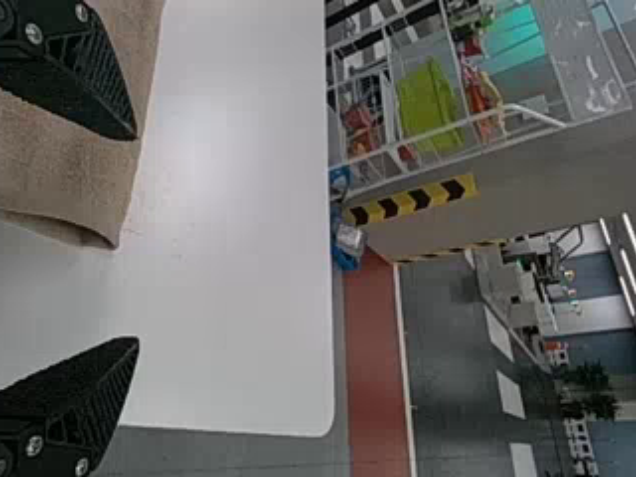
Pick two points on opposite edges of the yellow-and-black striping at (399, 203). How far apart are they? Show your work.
Real size ≈ 74.5 cm
Edges: (348, 218), (474, 183)
Apparent size = √((474 − 348)² + (218 − 183)²) = 131 px
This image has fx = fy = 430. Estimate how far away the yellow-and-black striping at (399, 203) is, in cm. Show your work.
Depth = focal length × real size ÷ apparent size = 430 × 74.5 ÷ 131 = 244.5 cm
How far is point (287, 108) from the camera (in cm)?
61.1
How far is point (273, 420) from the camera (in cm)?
42.4
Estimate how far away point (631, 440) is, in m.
10.138
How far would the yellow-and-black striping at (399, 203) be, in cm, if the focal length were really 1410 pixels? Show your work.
Depth = focal length × real size ÷ apparent size = 1410 × 74.5 ÷ 131 = 801.9 cm
